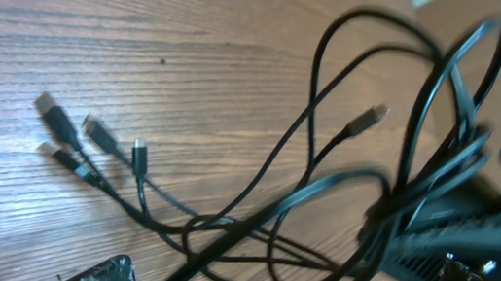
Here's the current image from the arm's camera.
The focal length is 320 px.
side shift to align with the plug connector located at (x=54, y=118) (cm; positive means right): -19.1
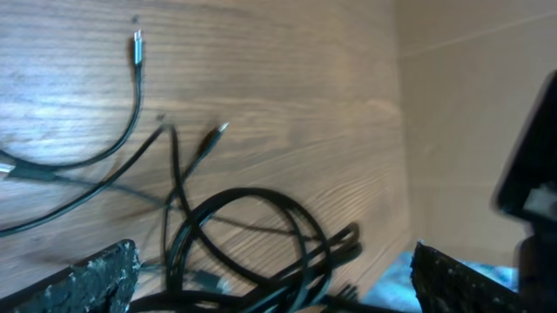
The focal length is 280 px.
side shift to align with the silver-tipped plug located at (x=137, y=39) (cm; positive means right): -13.6
